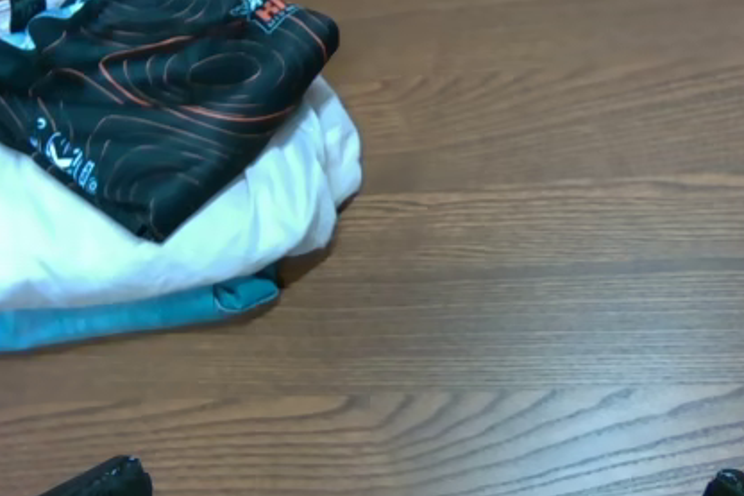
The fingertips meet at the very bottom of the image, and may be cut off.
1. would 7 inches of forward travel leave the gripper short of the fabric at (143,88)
yes
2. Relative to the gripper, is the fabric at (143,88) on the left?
yes
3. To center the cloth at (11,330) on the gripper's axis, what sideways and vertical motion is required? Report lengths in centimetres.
29.8 centimetres to the left / 13.7 centimetres down
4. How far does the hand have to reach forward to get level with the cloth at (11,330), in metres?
around 0.282 metres
